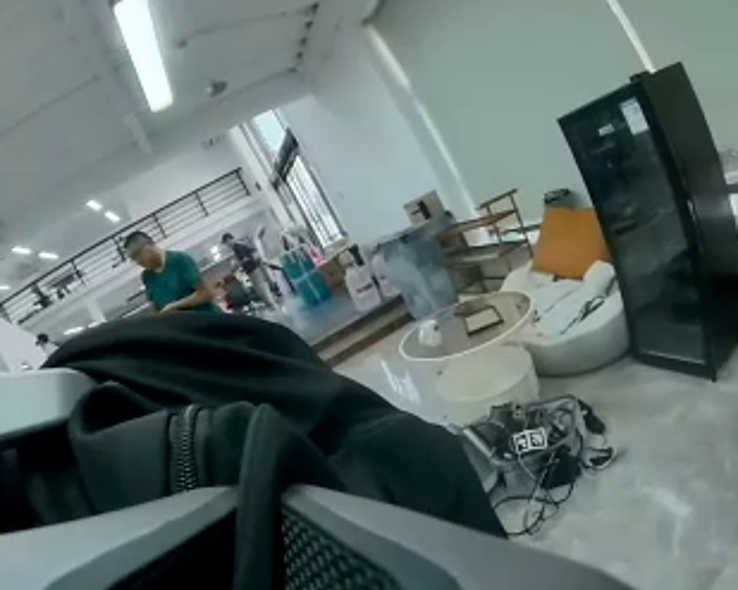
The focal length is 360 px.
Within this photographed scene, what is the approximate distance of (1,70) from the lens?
46.87 inches

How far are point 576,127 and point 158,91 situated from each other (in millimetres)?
2451

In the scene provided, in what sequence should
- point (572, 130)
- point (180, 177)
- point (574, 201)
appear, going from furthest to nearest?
point (180, 177) > point (574, 201) > point (572, 130)

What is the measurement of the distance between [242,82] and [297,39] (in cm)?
71.1

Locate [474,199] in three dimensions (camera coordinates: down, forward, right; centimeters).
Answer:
(-79.5, 310.3, 90.1)

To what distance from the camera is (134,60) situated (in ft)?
5.325

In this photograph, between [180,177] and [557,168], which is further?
[180,177]

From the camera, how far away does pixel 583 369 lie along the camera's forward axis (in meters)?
1.627

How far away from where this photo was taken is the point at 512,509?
3.736ft

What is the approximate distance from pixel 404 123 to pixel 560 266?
1736 millimetres

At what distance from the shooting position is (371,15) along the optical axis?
2.697 meters

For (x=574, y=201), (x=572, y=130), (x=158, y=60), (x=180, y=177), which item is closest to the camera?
(x=572, y=130)

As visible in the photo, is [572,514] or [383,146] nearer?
[572,514]

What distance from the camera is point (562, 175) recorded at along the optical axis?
2.293 meters

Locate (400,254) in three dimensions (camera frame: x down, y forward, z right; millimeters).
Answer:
(-335, 3067, 261)

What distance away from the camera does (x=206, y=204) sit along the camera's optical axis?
6381 millimetres

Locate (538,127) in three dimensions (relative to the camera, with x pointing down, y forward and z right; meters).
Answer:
(-1.041, 2.233, 1.115)

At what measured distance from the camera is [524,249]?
250.7cm

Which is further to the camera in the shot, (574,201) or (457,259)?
(457,259)

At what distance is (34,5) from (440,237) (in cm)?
309.6

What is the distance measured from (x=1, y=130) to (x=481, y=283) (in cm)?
387.6

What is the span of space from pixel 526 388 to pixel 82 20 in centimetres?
285.4

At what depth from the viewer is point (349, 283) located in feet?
12.573
